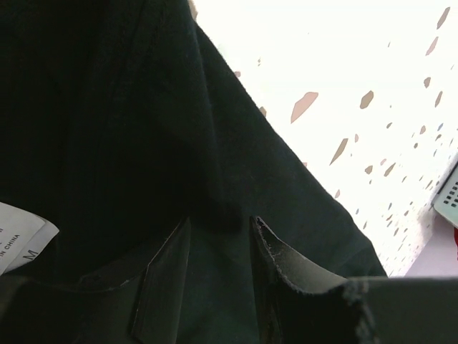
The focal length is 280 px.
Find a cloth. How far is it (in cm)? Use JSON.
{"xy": [132, 130], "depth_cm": 11.3}
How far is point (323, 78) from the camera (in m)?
0.18
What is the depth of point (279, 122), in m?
0.17
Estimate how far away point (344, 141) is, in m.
0.23
